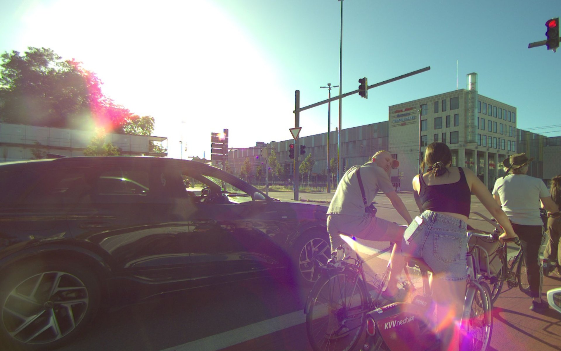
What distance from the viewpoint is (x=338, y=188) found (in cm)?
262

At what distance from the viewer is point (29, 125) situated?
125ft

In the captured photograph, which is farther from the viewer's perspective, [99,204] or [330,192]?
[99,204]

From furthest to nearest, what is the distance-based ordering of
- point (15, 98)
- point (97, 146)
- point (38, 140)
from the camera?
point (15, 98)
point (38, 140)
point (97, 146)

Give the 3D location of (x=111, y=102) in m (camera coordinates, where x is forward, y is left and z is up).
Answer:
(50.88, 30.27, 12.82)

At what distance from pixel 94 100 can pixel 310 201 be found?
179ft

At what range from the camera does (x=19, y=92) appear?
45.6 meters

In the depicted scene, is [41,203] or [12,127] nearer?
[41,203]

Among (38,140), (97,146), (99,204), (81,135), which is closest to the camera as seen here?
(99,204)

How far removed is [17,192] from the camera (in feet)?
7.66

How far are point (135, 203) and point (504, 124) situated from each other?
89914 mm

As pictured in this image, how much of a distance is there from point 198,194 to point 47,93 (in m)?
55.2

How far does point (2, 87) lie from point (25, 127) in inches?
693

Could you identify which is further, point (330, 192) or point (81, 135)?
point (81, 135)

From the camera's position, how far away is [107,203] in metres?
2.83

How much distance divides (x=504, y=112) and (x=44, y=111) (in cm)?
9537

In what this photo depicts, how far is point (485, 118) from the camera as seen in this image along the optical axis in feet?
217

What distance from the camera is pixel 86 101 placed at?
4696 cm

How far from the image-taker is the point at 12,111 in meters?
47.8

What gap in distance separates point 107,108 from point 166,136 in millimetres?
11837

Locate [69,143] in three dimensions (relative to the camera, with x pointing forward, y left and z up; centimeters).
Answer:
(3998, 2954, 455)

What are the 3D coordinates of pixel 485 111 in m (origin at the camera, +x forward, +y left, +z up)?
(66.08, -46.68, 14.53)

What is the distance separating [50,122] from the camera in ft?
146
